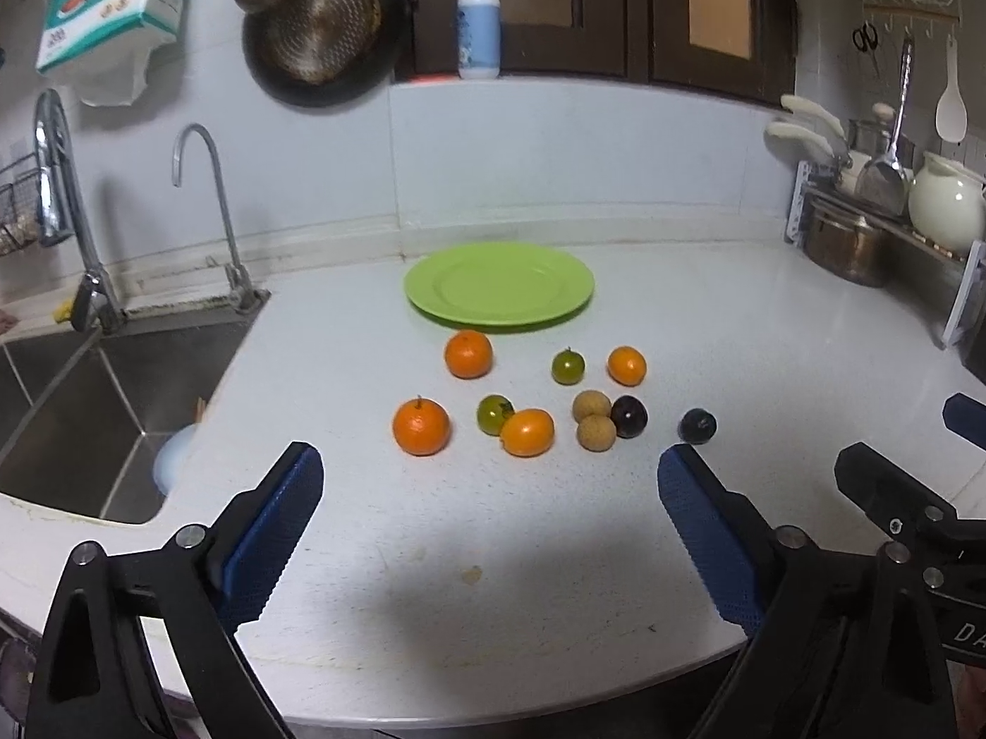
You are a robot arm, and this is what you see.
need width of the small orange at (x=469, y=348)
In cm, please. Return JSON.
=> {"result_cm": 4.0}
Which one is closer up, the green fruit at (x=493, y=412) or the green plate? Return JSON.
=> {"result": "green fruit"}
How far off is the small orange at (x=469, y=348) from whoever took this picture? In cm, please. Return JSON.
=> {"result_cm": 35.4}
